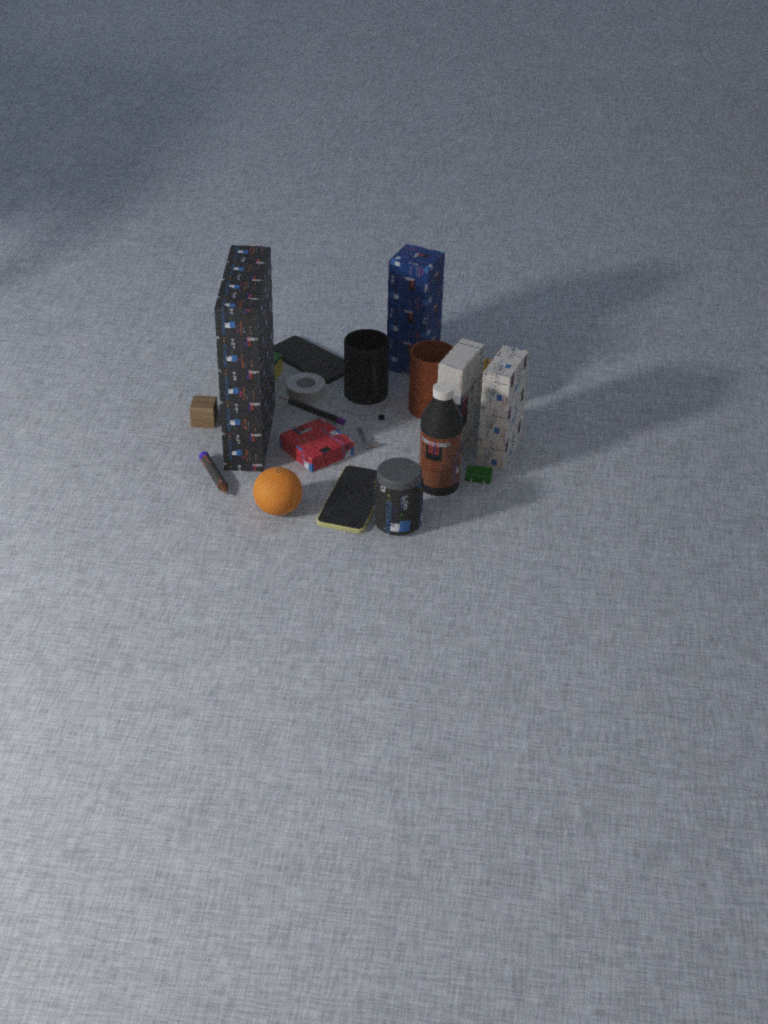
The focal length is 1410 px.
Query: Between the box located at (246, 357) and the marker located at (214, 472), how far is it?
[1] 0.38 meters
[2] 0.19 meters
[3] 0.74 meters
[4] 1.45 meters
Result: 2
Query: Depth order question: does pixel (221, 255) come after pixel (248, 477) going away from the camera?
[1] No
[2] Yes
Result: 2
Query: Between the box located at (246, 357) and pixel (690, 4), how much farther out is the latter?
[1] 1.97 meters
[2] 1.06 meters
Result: 1
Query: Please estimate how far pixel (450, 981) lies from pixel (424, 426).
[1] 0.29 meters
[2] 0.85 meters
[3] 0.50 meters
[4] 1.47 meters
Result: 2
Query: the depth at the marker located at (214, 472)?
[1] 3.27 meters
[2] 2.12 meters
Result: 2
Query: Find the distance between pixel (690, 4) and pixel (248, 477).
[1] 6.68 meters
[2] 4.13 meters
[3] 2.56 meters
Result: 3
